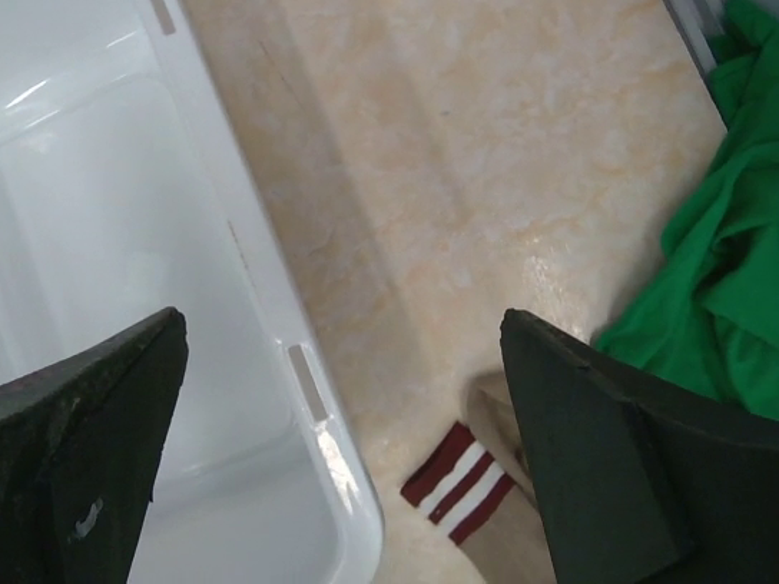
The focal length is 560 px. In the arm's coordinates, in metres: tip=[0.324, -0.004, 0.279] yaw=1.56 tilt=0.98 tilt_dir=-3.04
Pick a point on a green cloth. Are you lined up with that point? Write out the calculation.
Green cloth: at (748, 256)
Where the gripper would land if lowered vertically: (409, 307)
Error right in the picture ≈ 0.207 m
Error up in the picture ≈ 0.033 m
Picture right, in the arm's axes = (cos(yaw), sin(yaw)) = (cos(1.56), sin(1.56)) = (0.011, 1.000)
Picture up, in the arm's axes = (-sin(yaw), cos(yaw)) = (-1.000, 0.011)
Move = error right × picture right + error up × picture up = 0.207 × (0.011, 1.000) + 0.033 × (-1.000, 0.011) = (-0.031, 0.207) m
New position = tip + move = (0.324, -0.004) + (-0.031, 0.207) = (0.293, 0.203) m
Length of the move = √((-0.031)² + 0.207²) = 0.209 m
Lined up (within 0.02 m)? 0.209 ≥ 0.02, so no
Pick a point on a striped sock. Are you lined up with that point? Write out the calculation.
Striped sock: at (461, 484)
Where the gripper would land if lowered vertically: (409, 307)
Error right in the picture ≈ 0.036 m
Error up in the picture ≈ -0.125 m
Picture right, in the arm's axes = (cos(yaw), sin(yaw)) = (cos(1.56), sin(1.56)) = (0.011, 1.000)
Picture up, in the arm's axes = (-sin(yaw), cos(yaw)) = (-1.000, 0.011)
Move = error right × picture right + error up × picture up = 0.036 × (0.011, 1.000) + (-0.125) × (-1.000, 0.011) = (0.125, 0.035) m
New position = tip + move = (0.324, -0.004) + (0.125, 0.035) = (0.449, 0.031) m
Length of the move = √(0.125² + 0.035²) = 0.130 m
Lined up (within 0.02 m)? 0.130 ≥ 0.02, so no
